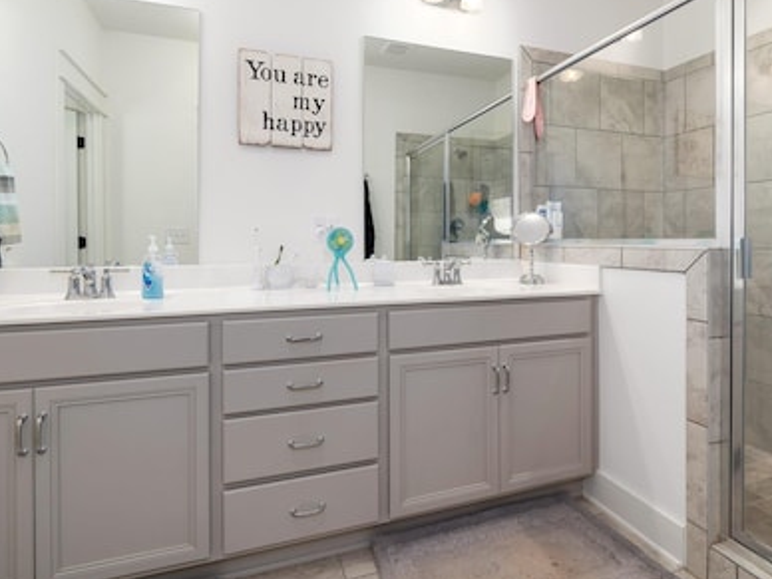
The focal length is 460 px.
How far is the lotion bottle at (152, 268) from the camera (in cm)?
167.4
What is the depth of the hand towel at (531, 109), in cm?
242.0
